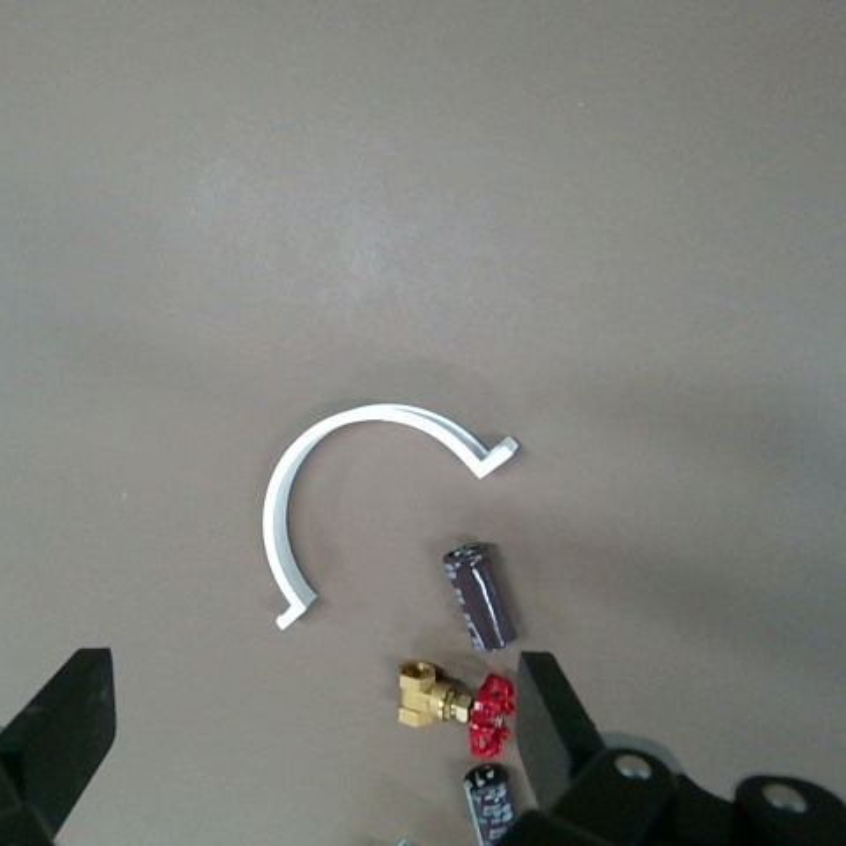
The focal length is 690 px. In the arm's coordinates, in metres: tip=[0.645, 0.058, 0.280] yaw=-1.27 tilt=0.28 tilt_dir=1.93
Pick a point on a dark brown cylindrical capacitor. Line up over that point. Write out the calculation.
Dark brown cylindrical capacitor: pixel (490, 626)
Where the gripper would land: (467, 480)
Gap right in the picture ≈ 0.017 m
Gap up in the picture ≈ -0.086 m
Picture right, in the arm's axes = (cos(yaw), sin(yaw)) = (cos(-1.27), sin(-1.27)) = (0.296, -0.955)
Picture up, in the arm's axes = (-sin(yaw), cos(yaw)) = (0.955, 0.296)
Move = gap right × picture right + gap up × picture up = 0.017 × (0.296, -0.955) + (-0.086) × (0.955, 0.296) = (-0.077, -0.042) m
New position = tip + move = (0.645, 0.058) + (-0.077, -0.042) = (0.568, 0.016) m
Distance to move = √((-0.077)² + (-0.042)²) = 0.088 m
Lined up already (within 0.02 m)? 0.088 ≥ 0.02, so no
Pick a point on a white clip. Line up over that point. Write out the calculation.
White clip: pixel (483, 459)
Where the gripper would land: (467, 480)
Gap right in the picture ≈ 0.014 m
Gap up in the picture ≈ 0.018 m
Picture right, in the arm's axes = (cos(yaw), sin(yaw)) = (cos(-1.27), sin(-1.27)) = (0.296, -0.955)
Picture up, in the arm's axes = (-sin(yaw), cos(yaw)) = (0.955, 0.296)
Move = gap right × picture right + gap up × picture up = 0.014 × (0.296, -0.955) + 0.018 × (0.955, 0.296) = (0.021, -0.008) m
New position = tip + move = (0.645, 0.058) + (0.021, -0.008) = (0.666, 0.050) m
Distance to move = √(0.021² + (-0.008)²) = 0.022 m
Lined up already (within 0.02 m)? 0.022 ≥ 0.02, so no
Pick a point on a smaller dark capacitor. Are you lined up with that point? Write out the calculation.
Smaller dark capacitor: pixel (487, 783)
Where the gripper would land: (467, 480)
Gap right in the picture ≈ 0.014 m
Gap up in the picture ≈ -0.196 m
Picture right, in the arm's axes = (cos(yaw), sin(yaw)) = (cos(-1.27), sin(-1.27)) = (0.296, -0.955)
Picture up, in the arm's axes = (-sin(yaw), cos(yaw)) = (0.955, 0.296)
Move = gap right × picture right + gap up × picture up = 0.014 × (0.296, -0.955) + (-0.196) × (0.955, 0.296) = (-0.183, -0.071) m
New position = tip + move = (0.645, 0.058) + (-0.183, -0.071) = (0.462, -0.013) m
Distance to move = √((-0.183)² + (-0.071)²) = 0.196 m
Lined up (within 0.02 m)? 0.196 ≥ 0.02, so no
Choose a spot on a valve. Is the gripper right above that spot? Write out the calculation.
Valve: pixel (432, 697)
Where the gripper would land: (467, 480)
Gap right in the picture ≈ -0.020 m
Gap up in the picture ≈ -0.138 m
Picture right, in the arm's axes = (cos(yaw), sin(yaw)) = (cos(-1.27), sin(-1.27)) = (0.296, -0.955)
Picture up, in the arm's axes = (-sin(yaw), cos(yaw)) = (0.955, 0.296)
Move = gap right × picture right + gap up × picture up = -0.020 × (0.296, -0.955) + (-0.138) × (0.955, 0.296) = (-0.138, -0.022) m
New position = tip + move = (0.645, 0.058) + (-0.138, -0.022) = (0.507, 0.036) m
Distance to move = √((-0.138)² + (-0.022)²) = 0.140 m
Lined up (within 0.02 m)? 0.140 ≥ 0.02, so no
